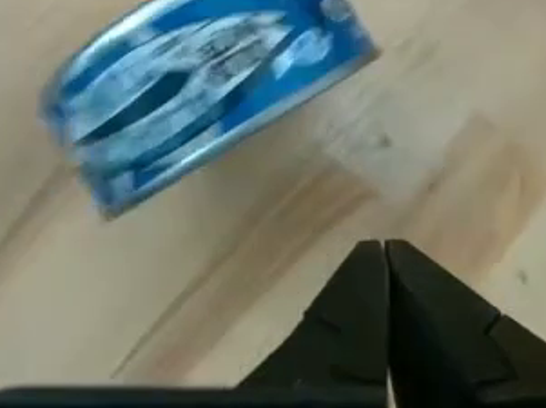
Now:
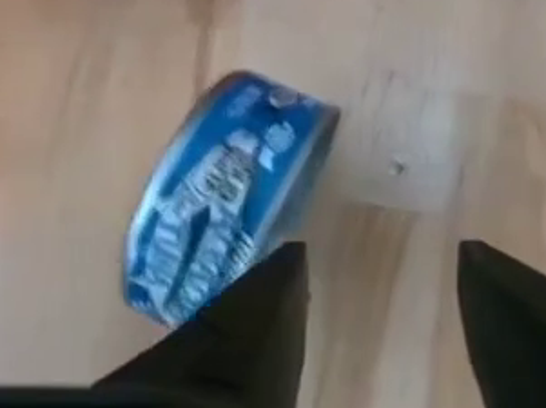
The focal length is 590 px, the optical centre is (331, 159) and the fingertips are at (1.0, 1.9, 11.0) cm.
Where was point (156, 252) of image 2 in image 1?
[108, 83]
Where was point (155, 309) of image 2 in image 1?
[68, 135]
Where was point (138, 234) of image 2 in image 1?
[97, 52]
